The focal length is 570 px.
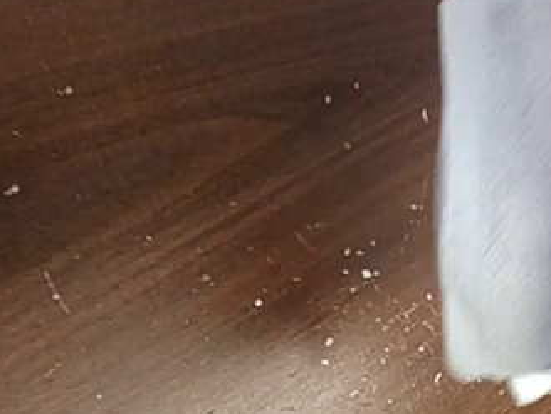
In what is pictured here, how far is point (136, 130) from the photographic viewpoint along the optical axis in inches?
9.38

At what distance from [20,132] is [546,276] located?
202 mm

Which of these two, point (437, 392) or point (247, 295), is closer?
point (247, 295)

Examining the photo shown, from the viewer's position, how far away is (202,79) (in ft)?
0.84

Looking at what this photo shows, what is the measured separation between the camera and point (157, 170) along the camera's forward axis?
240 mm

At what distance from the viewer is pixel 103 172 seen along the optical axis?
0.23 meters

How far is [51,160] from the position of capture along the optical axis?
21.9cm

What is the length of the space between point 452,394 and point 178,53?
234mm

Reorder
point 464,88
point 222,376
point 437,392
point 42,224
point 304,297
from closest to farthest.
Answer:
1. point 464,88
2. point 42,224
3. point 222,376
4. point 304,297
5. point 437,392

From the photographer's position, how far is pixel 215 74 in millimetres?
259

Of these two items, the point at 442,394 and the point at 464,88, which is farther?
the point at 442,394

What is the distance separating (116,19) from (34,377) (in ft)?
0.51

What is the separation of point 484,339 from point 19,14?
0.23 m

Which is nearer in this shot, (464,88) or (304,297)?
(464,88)

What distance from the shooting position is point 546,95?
0.492ft

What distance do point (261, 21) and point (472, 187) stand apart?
6.02 inches

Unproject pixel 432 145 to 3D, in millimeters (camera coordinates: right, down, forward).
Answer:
(91, -35, 317)

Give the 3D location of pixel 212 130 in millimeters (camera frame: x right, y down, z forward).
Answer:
(-29, -35, 254)

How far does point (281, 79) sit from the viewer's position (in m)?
0.28

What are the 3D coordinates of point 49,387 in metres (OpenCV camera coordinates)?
(-0.090, 0.072, 0.206)

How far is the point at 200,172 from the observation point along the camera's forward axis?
0.25 metres

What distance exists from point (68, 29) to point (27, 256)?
9.8 cm

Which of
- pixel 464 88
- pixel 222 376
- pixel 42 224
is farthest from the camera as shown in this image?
pixel 222 376
